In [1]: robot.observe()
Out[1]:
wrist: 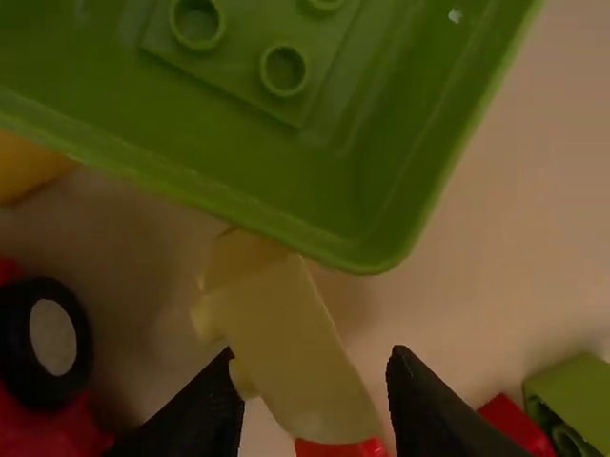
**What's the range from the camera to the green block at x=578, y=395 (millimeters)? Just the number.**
122

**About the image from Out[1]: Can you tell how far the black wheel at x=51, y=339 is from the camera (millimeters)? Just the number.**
78

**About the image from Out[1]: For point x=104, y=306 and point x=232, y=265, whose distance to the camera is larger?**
point x=104, y=306

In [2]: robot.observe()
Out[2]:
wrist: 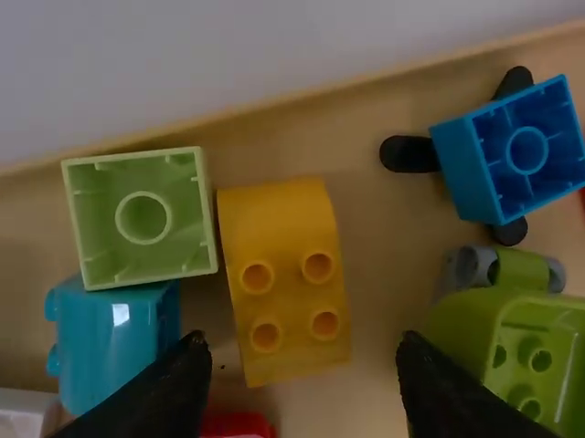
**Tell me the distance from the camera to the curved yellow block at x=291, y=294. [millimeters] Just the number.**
99

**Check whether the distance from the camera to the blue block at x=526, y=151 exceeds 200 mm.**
No.

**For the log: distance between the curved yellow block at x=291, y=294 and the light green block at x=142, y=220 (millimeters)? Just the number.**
44

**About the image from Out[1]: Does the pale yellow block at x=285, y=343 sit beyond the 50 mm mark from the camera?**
Yes.

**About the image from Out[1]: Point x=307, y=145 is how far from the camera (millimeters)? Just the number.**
74

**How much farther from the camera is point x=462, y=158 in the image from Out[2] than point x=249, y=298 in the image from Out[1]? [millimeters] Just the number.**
37

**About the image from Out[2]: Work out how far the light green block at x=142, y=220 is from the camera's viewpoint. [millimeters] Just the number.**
93

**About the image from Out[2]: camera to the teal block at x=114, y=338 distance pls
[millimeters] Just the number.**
85

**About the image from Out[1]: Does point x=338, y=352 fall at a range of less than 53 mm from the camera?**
No.

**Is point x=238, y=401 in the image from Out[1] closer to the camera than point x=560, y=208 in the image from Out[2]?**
Yes.

